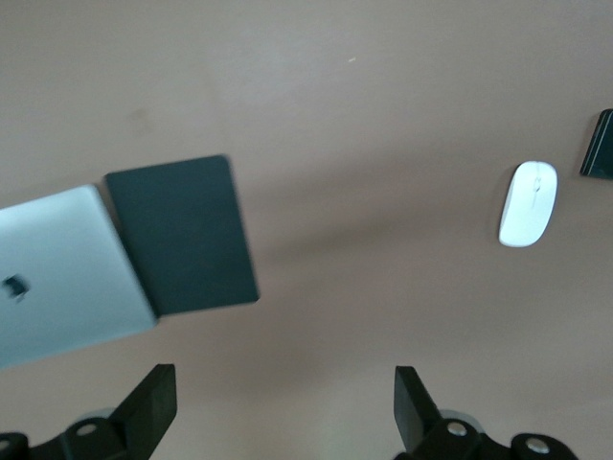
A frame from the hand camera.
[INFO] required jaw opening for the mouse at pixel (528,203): 6.1 centimetres
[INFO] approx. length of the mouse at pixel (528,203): 11.6 centimetres
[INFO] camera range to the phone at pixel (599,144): 46.1 centimetres
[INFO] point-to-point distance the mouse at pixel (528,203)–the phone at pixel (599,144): 11.0 centimetres
